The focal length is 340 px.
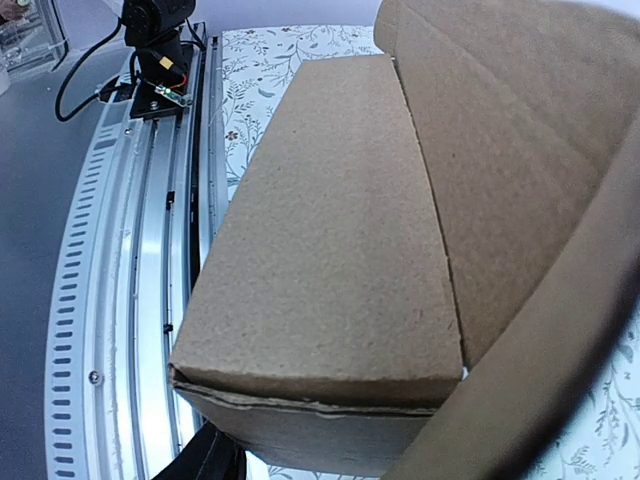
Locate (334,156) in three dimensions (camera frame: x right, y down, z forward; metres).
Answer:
(0.004, -0.022, 0.092)

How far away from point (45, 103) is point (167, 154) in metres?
0.31

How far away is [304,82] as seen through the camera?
0.14m

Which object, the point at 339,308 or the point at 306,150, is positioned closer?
the point at 339,308

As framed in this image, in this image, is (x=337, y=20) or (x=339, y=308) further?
(x=337, y=20)

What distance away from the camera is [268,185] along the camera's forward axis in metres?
0.09

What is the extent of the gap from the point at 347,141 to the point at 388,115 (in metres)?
0.02

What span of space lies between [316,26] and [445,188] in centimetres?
60.7

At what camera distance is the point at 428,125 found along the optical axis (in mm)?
90

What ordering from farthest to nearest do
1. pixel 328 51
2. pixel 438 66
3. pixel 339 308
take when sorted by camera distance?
1. pixel 328 51
2. pixel 438 66
3. pixel 339 308

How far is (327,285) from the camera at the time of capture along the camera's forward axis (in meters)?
0.06

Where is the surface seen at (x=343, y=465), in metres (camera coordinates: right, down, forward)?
(0.006, 0.059, 0.075)

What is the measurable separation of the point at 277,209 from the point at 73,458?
251 mm

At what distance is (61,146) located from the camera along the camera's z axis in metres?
0.33

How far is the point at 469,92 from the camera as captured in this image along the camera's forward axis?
0.07 meters

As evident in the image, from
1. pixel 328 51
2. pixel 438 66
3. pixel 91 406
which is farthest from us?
pixel 328 51

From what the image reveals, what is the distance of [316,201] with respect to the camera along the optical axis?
0.08 metres

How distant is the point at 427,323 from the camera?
0.05 m

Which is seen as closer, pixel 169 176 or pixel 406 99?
pixel 406 99

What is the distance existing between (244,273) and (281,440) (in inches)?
1.43

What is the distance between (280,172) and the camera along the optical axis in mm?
89

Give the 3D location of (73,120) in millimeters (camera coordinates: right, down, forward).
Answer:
(-338, -160, 361)

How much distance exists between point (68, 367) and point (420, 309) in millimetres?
272
